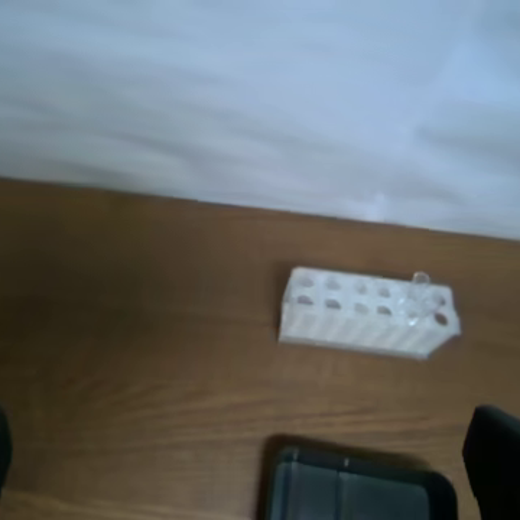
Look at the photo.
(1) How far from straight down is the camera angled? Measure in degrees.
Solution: 30 deg
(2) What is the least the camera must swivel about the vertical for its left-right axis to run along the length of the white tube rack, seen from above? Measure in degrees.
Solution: 6 deg
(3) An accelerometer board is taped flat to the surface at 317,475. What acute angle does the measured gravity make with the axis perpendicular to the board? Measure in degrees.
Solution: 4 deg
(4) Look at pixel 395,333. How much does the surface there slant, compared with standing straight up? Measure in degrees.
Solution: 3 deg
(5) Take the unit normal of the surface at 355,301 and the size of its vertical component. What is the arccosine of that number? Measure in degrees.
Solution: 11 deg
